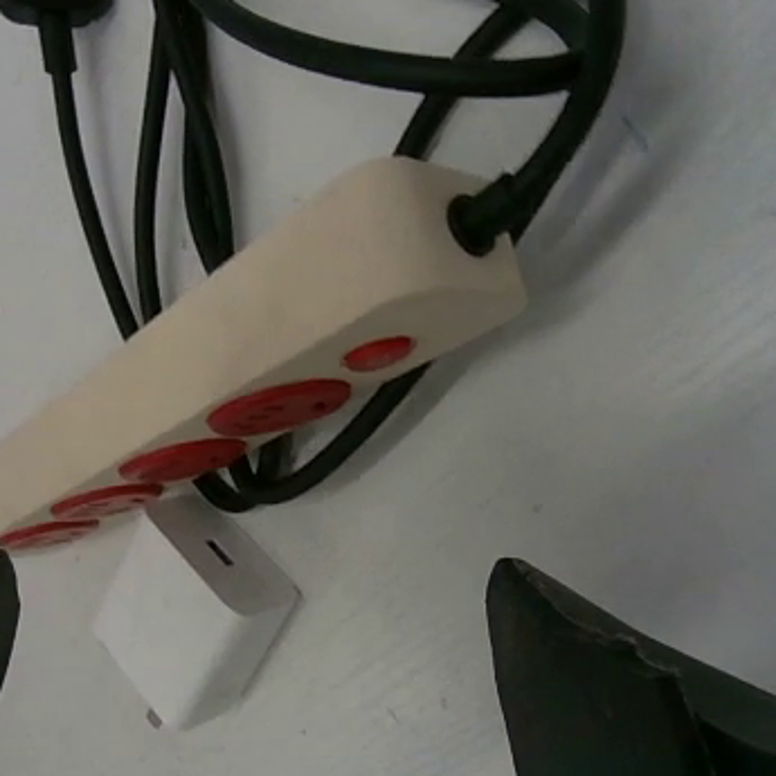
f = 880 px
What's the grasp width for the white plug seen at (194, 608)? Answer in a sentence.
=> The span of the white plug seen at (194, 608) from edge to edge is 0.055 m.
